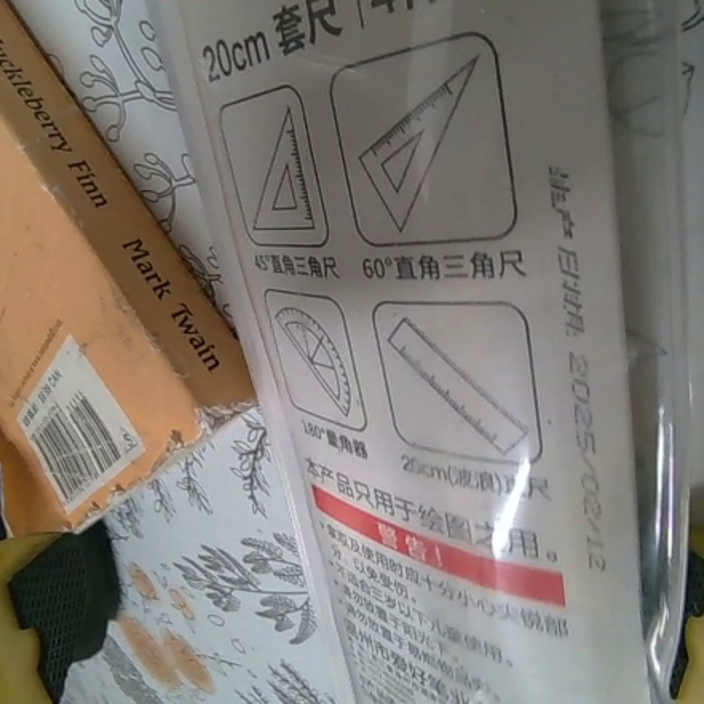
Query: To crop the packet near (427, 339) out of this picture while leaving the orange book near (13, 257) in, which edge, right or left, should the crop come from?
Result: Right.
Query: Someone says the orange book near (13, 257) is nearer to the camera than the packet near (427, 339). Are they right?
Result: No.
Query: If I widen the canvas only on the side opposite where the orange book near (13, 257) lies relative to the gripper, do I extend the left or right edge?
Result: Right.
